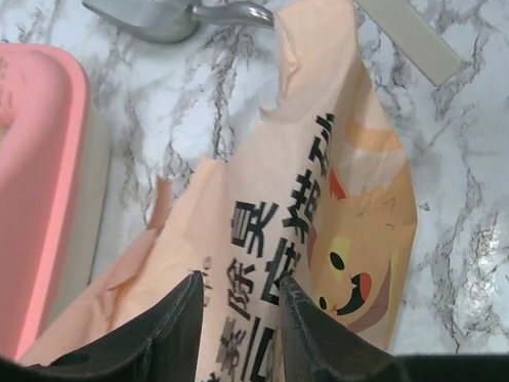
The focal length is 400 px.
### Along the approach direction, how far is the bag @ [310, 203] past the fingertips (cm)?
Approximately 3.5 centimetres.

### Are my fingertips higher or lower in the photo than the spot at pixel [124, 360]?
Higher.

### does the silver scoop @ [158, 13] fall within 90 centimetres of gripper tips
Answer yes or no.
Yes.

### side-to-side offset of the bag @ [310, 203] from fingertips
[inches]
1.1 inches to the right.

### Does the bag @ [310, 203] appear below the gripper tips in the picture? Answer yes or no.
No.

